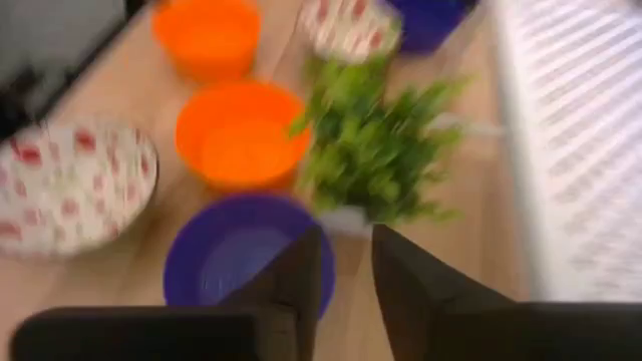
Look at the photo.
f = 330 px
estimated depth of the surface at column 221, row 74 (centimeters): 36.8
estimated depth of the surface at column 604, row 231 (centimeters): 14.3
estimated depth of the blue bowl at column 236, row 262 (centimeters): 26.4
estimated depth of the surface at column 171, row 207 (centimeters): 29.4
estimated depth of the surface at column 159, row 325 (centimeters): 3.5
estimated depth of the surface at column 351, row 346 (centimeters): 25.1
